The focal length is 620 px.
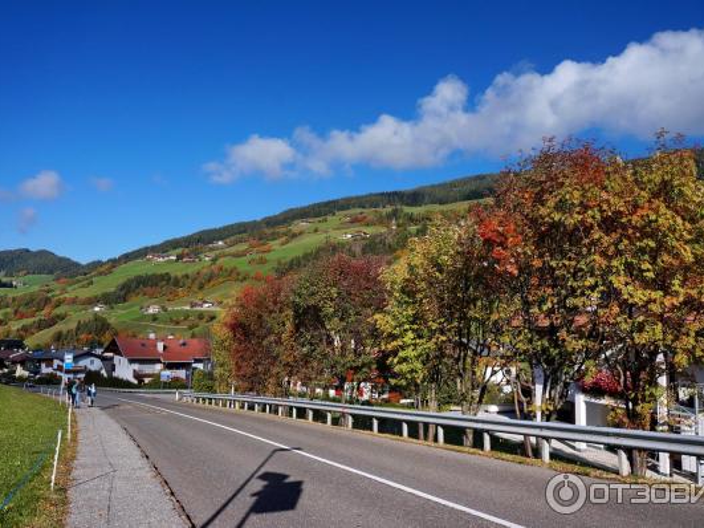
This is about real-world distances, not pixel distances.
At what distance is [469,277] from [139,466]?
11333 mm

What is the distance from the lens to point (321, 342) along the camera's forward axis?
1321 inches

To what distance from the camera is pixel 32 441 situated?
63.4ft

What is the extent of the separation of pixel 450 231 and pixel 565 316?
6.55 m

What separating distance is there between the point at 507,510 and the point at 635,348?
712 cm

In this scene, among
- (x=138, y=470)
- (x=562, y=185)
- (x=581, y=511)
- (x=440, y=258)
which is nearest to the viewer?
(x=581, y=511)

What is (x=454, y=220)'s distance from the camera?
21.6 metres

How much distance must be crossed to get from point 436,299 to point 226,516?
13.5m

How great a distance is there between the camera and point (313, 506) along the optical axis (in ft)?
28.8

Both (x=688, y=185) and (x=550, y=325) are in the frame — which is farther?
(x=550, y=325)

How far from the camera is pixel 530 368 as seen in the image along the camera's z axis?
17002 mm

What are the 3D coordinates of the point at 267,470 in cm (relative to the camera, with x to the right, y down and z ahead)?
(-166, 404, 1204)

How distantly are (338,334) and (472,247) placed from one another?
1491 centimetres

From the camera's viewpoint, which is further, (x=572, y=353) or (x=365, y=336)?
(x=365, y=336)

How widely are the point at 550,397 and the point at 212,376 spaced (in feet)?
168

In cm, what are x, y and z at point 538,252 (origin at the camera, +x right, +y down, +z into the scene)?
(456, -27, 1508)

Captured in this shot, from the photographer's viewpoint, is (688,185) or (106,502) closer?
(106,502)

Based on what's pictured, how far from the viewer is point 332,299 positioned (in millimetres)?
32679

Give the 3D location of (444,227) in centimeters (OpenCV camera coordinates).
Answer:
(321, -126, 2134)

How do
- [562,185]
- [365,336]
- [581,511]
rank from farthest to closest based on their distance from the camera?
[365,336] > [562,185] > [581,511]

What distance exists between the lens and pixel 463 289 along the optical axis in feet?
66.4

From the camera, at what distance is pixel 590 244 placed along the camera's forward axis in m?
14.1

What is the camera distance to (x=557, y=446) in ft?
95.6
